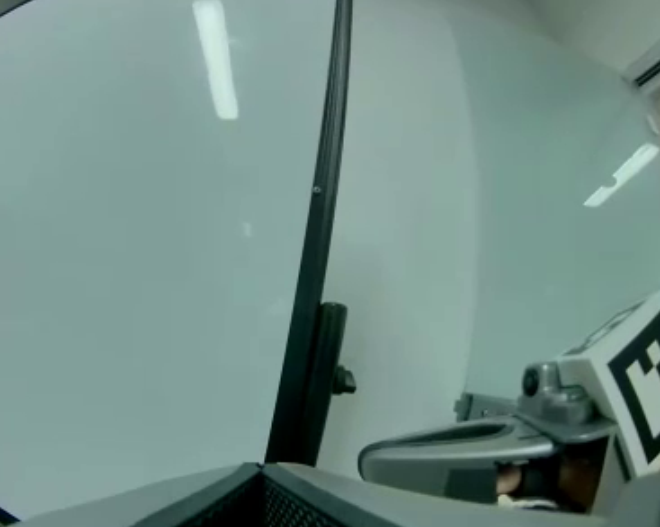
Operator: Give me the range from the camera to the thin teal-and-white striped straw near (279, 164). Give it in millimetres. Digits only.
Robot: can't see any thin teal-and-white striped straw
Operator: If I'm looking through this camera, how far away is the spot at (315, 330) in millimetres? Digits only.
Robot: 178
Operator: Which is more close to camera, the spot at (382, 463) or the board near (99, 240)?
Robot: spot at (382, 463)
